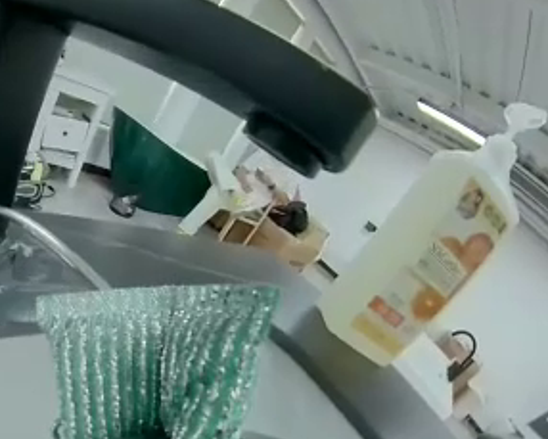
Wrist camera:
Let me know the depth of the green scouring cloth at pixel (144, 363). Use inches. It's about 3.1 inches away.
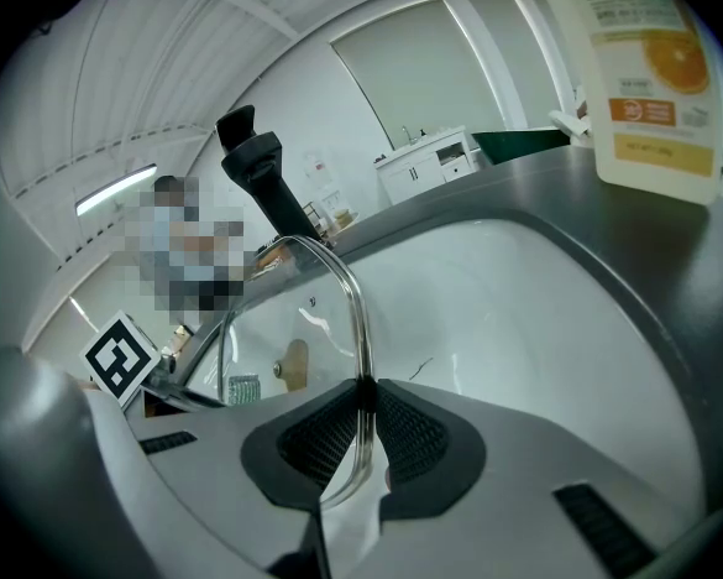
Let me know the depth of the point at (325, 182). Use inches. It's about 81.3 inches away.
